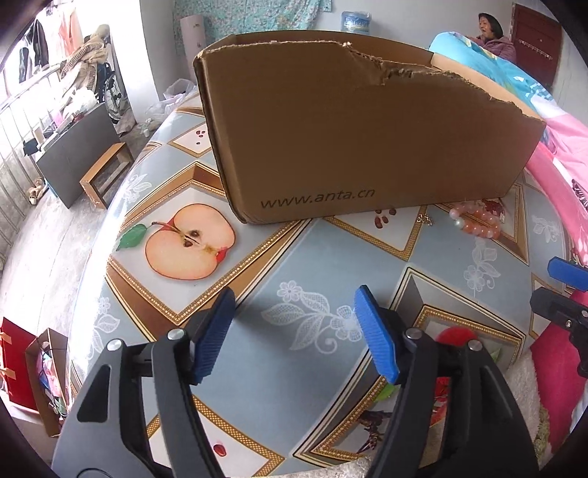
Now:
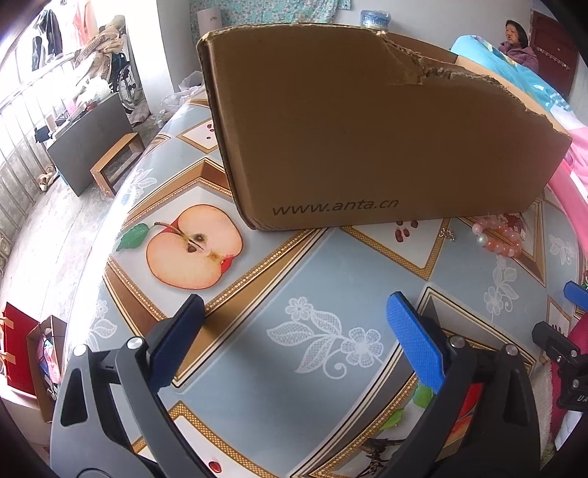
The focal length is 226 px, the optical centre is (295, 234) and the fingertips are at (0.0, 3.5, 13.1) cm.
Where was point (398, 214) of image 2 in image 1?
[376, 203]
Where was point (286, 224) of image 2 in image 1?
[273, 216]
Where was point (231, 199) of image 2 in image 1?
[223, 197]
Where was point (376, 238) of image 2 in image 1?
[357, 225]
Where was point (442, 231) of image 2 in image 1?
[419, 217]
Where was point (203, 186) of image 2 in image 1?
[196, 187]
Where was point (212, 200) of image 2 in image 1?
[205, 200]
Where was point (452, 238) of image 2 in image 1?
[430, 222]
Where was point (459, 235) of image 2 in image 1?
[436, 220]
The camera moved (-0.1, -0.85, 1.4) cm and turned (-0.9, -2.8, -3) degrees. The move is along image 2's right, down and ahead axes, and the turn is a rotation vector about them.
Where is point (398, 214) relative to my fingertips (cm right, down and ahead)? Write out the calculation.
In image 1: (376, 203)
Lens distortion: small
With the camera's turn undone = (376, 203) rotated by (0.9, 2.8, 3) degrees = (391, 203)
Parallax in y = 203 − 214 = -11 px
Pixels from centre = 203 − 234 = -31 px
Depth = (focal length × move down − pixels from centre × move ahead) / parallax = (226 × (-0.85) − (-31) × 1.4) / (-11) = (-192.1 − (-43.4)) / (-11) = -148.7 / (-11) = 13.5 cm
Right of the camera ≈ 6.7 cm
Down from the camera ≈ -1.3 cm
Offset = (right, down, depth) − fingertips = (6.7, -1.3, 13.5) − (0.0, 3.5, 13.1) = (6.7, -4.8, 0.4) cm
Between the fingers? no
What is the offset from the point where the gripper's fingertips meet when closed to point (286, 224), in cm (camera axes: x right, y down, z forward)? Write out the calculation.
In image 1: (273, 216)
Lens distortion: small
With the camera's turn undone = (273, 216) rotated by (0.9, 2.8, 3) degrees = (285, 212)
Parallax in y = 212 − 224 = -12 px
Pixels from centre = 212 − 234 = -22 px
Depth = (focal length × move down − pixels from centre × move ahead) / parallax = (226 × (-0.85) − (-22) × 1.4) / (-12) = (-192.1 − (-30.8)) / (-12) = -161.3 / (-12) = 13.4 cm
Right of the camera = (x − centre x) × depth / focal length = (286 − 295) × 13.4 / 226 = -0.5 cm
Down from the camera = (y − centre y) × depth / focal length = (224 − 234) × 13.4 / 226 = -0.6 cm
Offset = (right, down, depth) − fingertips = (-0.5, -0.6, 13.4) − (0.0, 3.5, 13.1) = (-0.5, -4.1, 0.3) cm
Between the fingers? no
